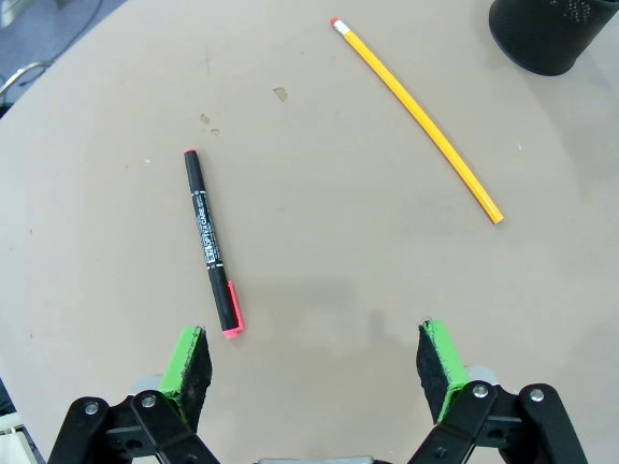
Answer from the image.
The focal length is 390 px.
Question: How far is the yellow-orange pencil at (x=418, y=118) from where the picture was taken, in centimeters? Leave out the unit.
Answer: 25

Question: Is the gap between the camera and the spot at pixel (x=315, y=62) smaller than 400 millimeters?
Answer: yes

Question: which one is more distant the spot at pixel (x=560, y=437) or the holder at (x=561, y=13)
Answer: holder at (x=561, y=13)

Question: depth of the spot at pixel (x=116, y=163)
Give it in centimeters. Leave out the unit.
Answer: 28

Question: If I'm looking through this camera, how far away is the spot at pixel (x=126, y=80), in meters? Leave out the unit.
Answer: 0.29

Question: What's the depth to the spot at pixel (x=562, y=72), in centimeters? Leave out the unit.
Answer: 24

